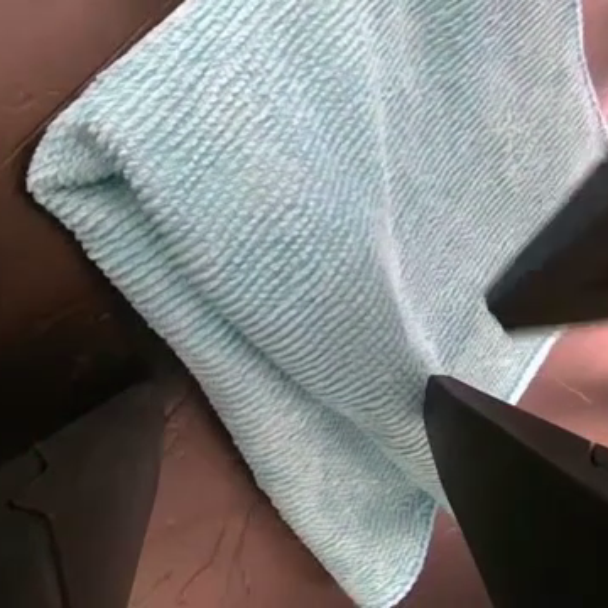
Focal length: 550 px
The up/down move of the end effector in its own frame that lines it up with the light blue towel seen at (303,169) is 5 cm up.
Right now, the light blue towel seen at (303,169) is 5 cm from the gripper tips.
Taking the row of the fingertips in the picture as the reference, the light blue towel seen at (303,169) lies above it.
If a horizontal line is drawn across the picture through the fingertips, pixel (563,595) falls below it.
